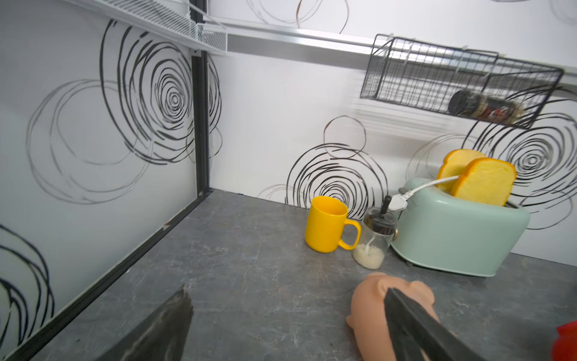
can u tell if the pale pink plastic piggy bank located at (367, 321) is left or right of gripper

right

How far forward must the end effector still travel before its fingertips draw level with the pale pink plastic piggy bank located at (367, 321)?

3.4 in

